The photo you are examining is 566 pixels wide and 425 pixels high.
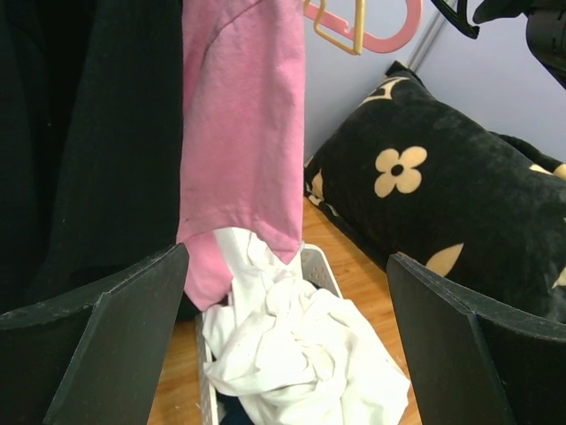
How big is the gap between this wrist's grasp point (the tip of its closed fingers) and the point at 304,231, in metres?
0.598

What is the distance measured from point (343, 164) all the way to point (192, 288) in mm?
480

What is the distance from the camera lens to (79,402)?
0.249ft

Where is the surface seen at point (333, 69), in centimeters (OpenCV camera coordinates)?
(10.7, -34.4, 81.0)

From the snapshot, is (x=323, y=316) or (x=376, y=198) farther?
(x=376, y=198)

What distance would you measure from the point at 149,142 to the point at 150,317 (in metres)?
0.133

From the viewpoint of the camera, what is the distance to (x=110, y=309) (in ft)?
0.285

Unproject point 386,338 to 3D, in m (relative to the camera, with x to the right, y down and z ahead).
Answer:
(0.171, 0.214, 0.598)

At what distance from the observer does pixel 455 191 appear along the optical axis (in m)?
0.594

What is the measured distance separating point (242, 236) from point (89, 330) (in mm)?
447

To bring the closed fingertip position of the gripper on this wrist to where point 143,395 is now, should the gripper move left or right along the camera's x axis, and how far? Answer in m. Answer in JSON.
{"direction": "left", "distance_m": 0.045}

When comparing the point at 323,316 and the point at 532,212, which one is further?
the point at 532,212

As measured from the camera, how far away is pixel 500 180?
57.1 centimetres

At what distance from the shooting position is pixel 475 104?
798mm

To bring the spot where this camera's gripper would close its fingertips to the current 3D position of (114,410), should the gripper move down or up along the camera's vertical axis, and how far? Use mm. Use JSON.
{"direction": "down", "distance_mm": 33}

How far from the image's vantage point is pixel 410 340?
0.392 feet

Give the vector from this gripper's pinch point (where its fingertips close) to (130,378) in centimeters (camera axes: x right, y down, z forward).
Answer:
(-4.5, 2.8, -5.1)

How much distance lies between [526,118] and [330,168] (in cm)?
42.4

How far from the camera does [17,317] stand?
70 mm

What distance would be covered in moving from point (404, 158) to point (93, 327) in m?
0.655

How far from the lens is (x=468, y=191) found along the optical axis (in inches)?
23.01

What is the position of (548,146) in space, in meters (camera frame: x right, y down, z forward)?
(0.528, -0.140, 0.692)

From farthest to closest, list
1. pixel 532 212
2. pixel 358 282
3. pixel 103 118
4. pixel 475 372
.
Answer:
pixel 358 282 > pixel 532 212 > pixel 103 118 > pixel 475 372

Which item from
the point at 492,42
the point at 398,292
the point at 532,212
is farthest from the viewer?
the point at 492,42

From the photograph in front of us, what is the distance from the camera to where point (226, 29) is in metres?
0.240

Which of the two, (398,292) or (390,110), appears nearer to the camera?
(398,292)
